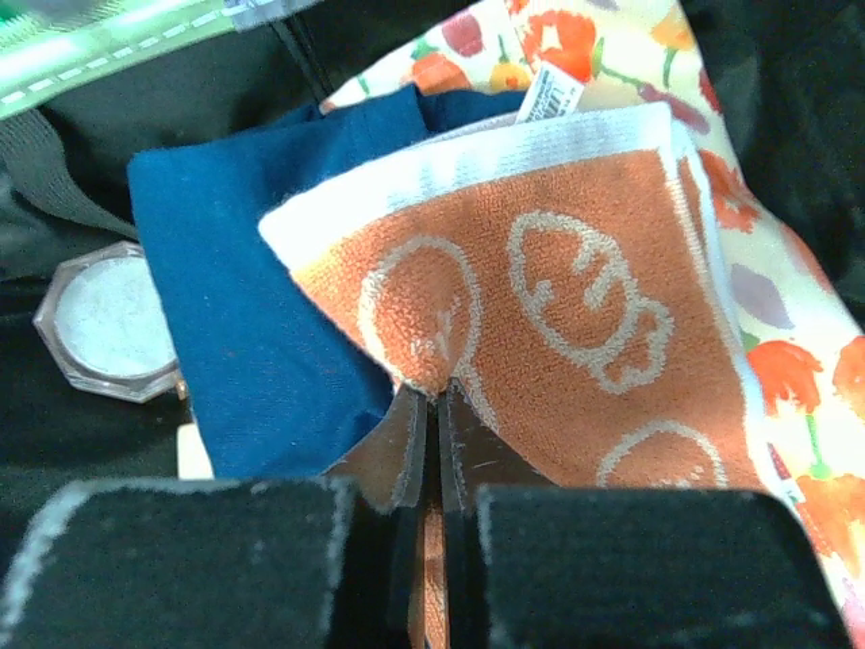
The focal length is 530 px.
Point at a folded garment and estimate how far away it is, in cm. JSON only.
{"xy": [242, 271], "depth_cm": 17.2}
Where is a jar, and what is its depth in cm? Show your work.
Pixel: (106, 338)
Endpoints: (77, 258), (128, 401)
Span in the image = sqrt((128 - 77)**2 + (401 - 258)**2) = 152 px
True span ~ 6.4 cm
Depth = focal length * true span / span in the image = 530 * 6.4 / 152 = 22.3 cm
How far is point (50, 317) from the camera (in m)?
0.212
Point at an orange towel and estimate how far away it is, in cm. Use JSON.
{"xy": [541, 310], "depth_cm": 15.1}
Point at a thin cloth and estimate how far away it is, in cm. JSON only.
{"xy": [798, 377], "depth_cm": 21.2}
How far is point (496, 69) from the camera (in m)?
0.225
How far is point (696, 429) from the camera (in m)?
0.163
